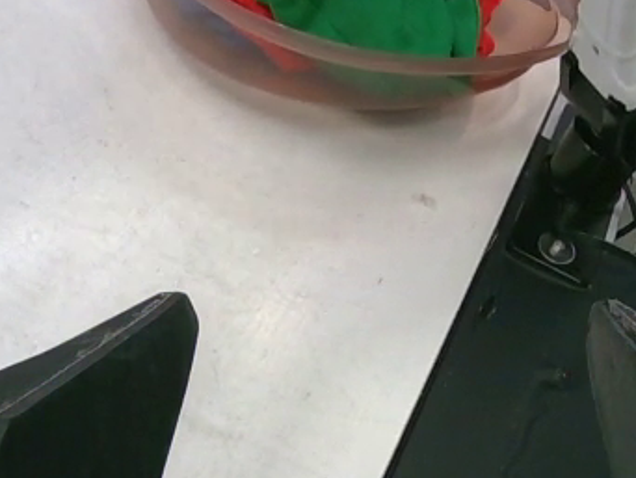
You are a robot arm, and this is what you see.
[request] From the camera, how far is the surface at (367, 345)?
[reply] 468 mm
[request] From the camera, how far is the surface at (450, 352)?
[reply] 475 mm
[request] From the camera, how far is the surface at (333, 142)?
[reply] 571 mm
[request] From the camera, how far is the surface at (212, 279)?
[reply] 477 mm
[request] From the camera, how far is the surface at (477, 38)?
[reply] 559 mm
